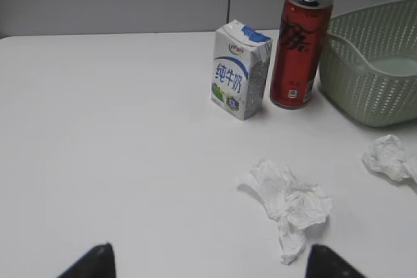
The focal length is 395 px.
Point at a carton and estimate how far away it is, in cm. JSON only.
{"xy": [239, 69], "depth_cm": 49.6}
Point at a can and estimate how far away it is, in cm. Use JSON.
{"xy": [299, 48], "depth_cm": 48.8}
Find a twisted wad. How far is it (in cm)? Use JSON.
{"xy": [409, 172], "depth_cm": 45.0}
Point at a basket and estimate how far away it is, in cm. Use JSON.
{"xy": [378, 92], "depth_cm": 47.2}
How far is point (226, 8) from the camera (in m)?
0.68
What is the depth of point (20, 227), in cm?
41.8
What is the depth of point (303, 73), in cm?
51.6
